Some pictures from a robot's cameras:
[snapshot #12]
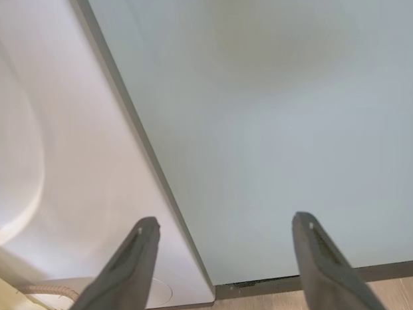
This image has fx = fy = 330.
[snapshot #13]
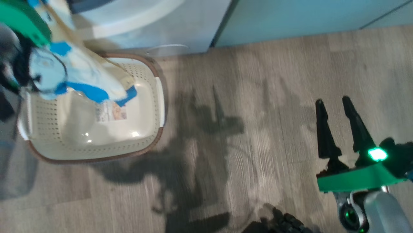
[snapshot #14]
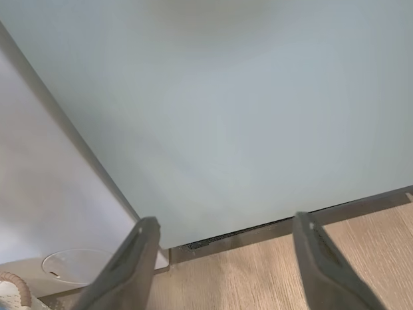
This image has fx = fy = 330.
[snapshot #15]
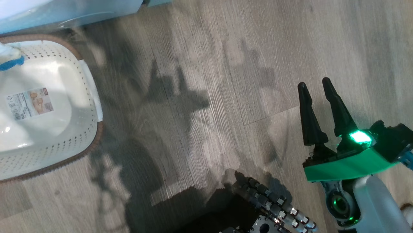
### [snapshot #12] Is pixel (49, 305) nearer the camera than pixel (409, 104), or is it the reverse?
pixel (409, 104)

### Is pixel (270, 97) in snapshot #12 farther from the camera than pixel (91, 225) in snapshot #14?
no

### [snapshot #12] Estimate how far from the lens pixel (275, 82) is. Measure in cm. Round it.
27 cm

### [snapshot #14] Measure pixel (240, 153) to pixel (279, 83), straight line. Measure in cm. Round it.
9 cm

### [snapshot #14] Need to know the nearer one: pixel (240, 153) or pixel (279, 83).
pixel (279, 83)

